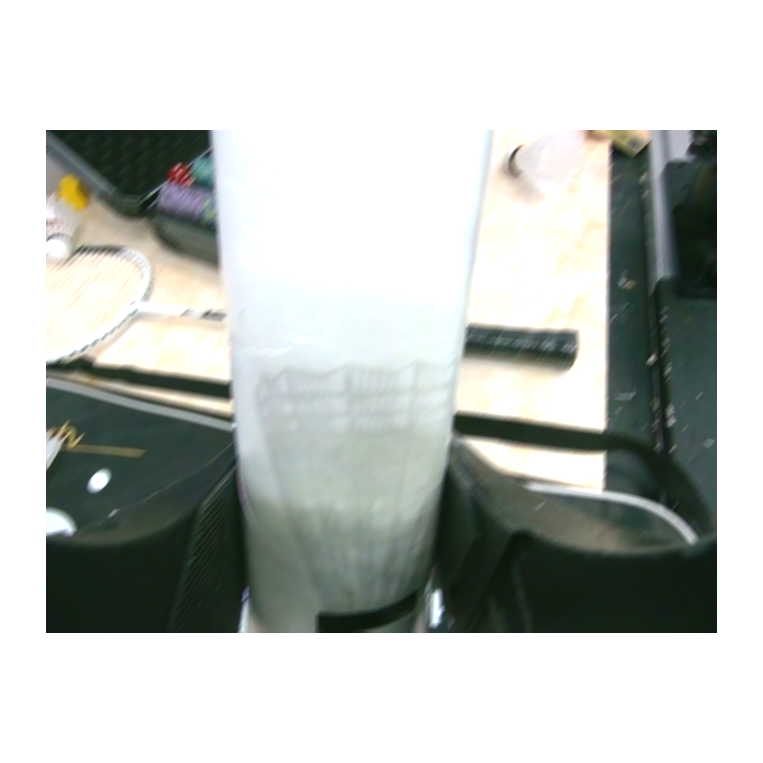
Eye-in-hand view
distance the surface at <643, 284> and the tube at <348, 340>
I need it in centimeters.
~44.7 cm
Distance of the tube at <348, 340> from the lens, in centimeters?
Maybe 8.1 cm.
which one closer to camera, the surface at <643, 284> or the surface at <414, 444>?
The surface at <414, 444> is closest.
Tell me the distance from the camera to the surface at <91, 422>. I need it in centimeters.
About 36.7 cm from the camera.
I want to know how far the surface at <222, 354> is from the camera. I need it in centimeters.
Maybe 41.9 cm.
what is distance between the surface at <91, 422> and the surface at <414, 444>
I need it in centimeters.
My estimate is 37.5 cm.
